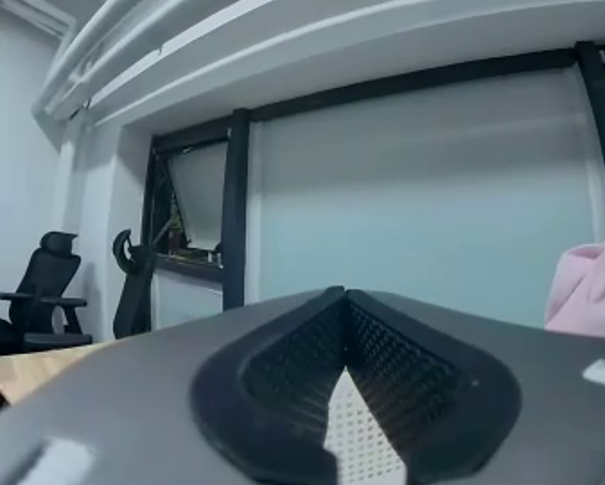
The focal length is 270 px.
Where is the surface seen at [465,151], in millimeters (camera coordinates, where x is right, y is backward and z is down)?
(651, -915, -333)

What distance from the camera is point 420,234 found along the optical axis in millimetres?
1049

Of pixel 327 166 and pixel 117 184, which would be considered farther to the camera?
pixel 117 184

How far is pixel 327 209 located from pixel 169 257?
1190 mm

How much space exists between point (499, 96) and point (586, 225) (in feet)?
2.044

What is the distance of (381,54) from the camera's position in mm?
817

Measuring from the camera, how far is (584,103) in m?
0.622

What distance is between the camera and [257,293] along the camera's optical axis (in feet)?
4.945

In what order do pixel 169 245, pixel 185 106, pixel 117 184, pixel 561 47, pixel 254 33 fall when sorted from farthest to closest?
1. pixel 169 245
2. pixel 117 184
3. pixel 185 106
4. pixel 254 33
5. pixel 561 47

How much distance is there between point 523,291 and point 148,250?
1.602 metres

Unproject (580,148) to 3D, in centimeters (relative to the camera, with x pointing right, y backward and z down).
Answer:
(105.3, -67.1, -28.0)

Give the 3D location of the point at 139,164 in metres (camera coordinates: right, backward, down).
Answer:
(-1.247, -1.871, -0.518)

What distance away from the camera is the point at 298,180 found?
4.387ft

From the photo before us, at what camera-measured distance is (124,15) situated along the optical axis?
2.680ft

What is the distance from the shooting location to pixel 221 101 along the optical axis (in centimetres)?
129.7

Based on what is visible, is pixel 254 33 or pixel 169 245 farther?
pixel 169 245

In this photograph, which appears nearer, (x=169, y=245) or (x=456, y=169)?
(x=456, y=169)

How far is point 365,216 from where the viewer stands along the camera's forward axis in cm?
117.0

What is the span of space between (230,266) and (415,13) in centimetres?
141.3

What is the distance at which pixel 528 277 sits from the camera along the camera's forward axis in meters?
0.846

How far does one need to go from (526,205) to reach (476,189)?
20.6 centimetres

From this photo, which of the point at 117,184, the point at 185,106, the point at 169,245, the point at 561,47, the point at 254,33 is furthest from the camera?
the point at 169,245

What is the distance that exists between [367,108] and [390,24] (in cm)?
44.8
